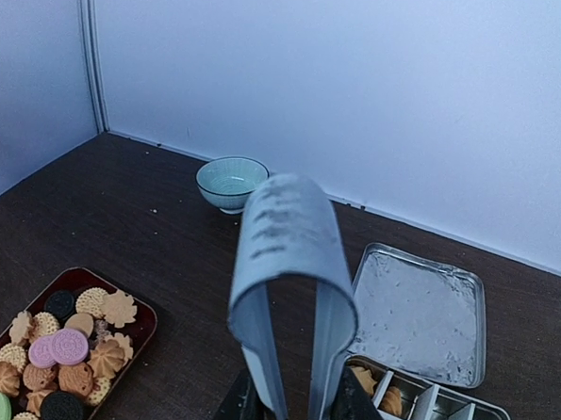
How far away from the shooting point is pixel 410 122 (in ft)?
1.48

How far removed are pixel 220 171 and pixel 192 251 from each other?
0.15 metres

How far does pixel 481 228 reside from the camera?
48.4 cm

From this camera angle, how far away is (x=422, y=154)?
46.9cm

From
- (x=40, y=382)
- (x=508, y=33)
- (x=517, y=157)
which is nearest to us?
(x=40, y=382)

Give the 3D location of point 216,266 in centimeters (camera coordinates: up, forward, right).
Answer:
(-7.4, 41.4, -8.5)

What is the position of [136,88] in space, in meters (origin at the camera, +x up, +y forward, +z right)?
(0.281, 0.653, -0.335)

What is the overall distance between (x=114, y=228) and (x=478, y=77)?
58.8 cm

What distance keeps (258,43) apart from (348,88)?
0.17m

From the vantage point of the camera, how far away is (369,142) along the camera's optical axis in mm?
499

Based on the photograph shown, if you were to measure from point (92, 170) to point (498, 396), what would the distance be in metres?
0.78

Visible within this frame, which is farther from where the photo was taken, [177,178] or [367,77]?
[177,178]

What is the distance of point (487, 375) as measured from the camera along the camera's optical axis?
0.29m

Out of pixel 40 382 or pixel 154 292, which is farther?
pixel 154 292

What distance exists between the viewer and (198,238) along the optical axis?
45.4 centimetres

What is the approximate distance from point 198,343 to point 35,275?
27.1 centimetres

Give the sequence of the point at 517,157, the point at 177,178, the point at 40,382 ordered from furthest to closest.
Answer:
the point at 177,178 > the point at 517,157 > the point at 40,382

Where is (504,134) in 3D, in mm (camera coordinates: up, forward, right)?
(114, 388, 335)

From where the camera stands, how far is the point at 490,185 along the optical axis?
439mm

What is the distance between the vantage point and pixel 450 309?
0.36 meters

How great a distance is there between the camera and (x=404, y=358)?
1.023 ft

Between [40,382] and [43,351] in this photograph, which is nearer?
[40,382]

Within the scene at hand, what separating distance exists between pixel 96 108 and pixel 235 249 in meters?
0.60
